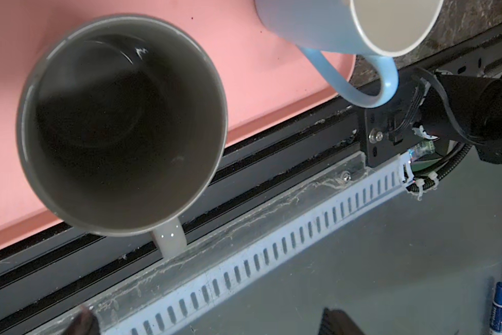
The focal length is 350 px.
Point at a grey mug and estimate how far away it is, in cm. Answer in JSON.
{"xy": [122, 113], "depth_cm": 23.7}
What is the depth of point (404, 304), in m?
0.46
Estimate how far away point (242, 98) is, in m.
0.28
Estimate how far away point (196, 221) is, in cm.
29.5
